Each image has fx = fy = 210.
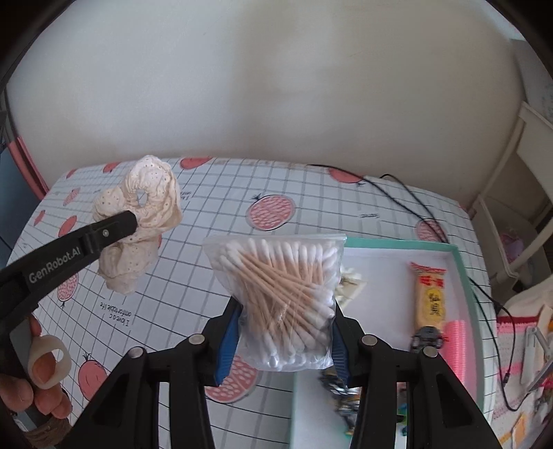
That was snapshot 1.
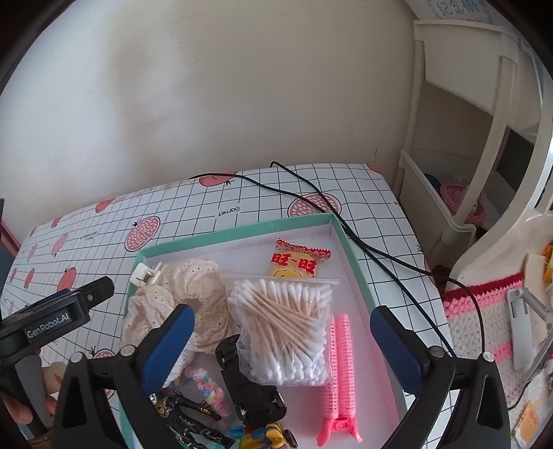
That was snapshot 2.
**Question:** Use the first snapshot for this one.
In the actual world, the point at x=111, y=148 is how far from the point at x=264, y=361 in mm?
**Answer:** 726 millimetres

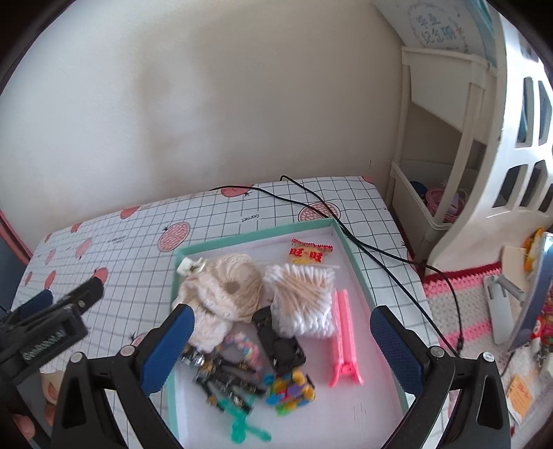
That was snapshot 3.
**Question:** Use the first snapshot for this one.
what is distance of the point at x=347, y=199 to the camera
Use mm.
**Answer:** 312 millimetres

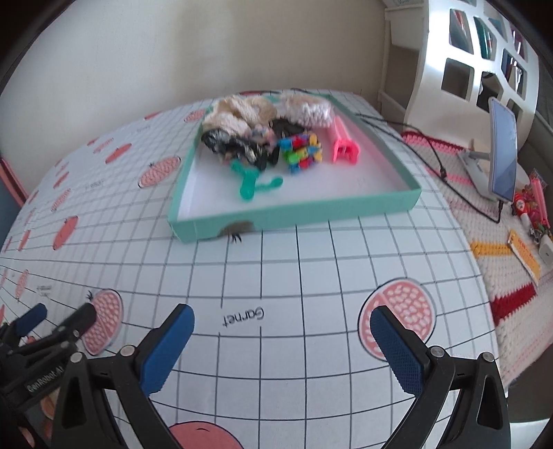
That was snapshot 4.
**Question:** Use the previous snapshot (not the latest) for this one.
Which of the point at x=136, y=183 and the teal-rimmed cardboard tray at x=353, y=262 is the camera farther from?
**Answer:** the point at x=136, y=183

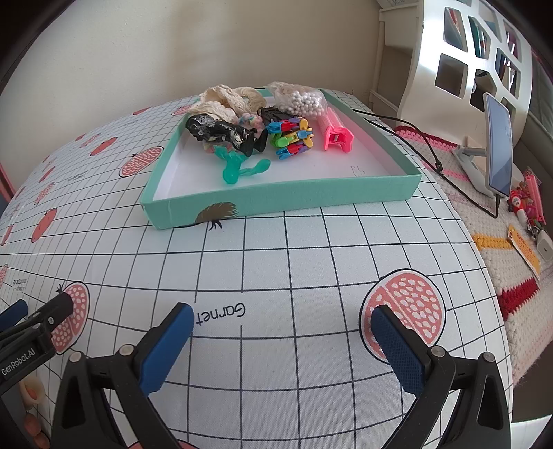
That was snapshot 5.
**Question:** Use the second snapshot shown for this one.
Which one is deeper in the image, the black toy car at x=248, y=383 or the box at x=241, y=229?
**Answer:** the box

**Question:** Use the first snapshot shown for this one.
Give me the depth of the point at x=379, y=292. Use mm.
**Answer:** 222 millimetres

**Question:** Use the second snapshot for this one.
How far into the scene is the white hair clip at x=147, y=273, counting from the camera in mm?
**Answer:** 172 millimetres

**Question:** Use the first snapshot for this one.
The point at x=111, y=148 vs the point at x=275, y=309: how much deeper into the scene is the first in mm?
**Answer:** 358 millimetres

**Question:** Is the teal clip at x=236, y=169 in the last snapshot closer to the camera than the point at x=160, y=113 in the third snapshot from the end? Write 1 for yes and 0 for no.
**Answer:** 1

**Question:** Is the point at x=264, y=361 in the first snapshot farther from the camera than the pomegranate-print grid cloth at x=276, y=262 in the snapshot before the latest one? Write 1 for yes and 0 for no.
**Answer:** 0

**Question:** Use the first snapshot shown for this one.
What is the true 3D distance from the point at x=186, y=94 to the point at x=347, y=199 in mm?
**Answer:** 389 millimetres

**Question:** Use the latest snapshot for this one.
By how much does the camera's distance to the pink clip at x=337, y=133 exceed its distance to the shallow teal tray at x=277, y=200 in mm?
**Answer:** 54 millimetres

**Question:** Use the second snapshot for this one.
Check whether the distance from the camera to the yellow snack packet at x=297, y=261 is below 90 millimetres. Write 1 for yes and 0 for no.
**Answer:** 0

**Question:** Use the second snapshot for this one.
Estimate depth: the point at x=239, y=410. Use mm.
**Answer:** 113 millimetres

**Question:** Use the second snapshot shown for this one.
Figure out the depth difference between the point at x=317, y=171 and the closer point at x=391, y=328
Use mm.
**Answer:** 239 millimetres

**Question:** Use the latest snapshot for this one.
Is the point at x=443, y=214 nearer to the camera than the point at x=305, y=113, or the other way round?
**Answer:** the point at x=443, y=214

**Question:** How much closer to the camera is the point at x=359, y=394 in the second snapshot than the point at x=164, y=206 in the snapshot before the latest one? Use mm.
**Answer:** 81 millimetres

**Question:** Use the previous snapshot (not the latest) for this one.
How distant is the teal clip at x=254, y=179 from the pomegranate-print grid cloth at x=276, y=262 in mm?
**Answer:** 90 millimetres

